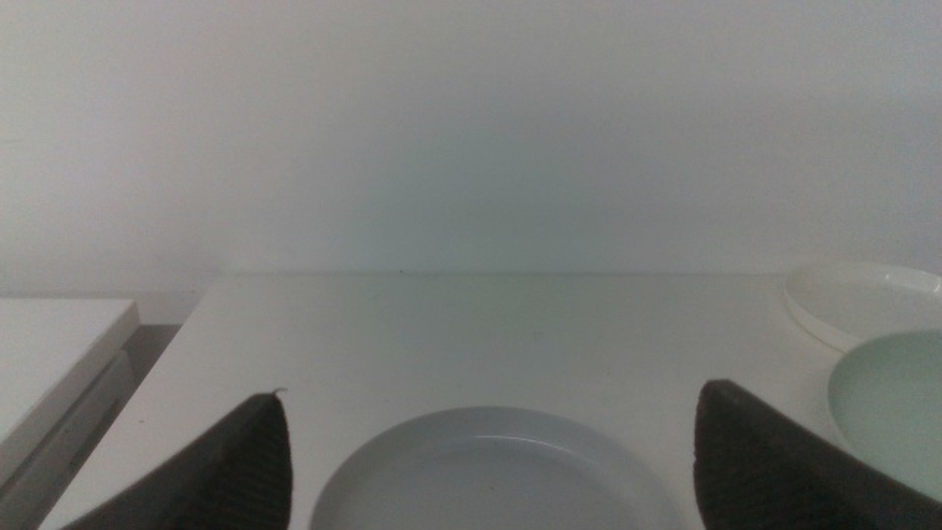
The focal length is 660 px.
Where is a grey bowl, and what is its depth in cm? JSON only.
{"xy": [493, 471], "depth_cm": 38.6}
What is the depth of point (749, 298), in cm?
60.8
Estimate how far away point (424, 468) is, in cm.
38.7
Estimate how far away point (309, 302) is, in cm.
59.4
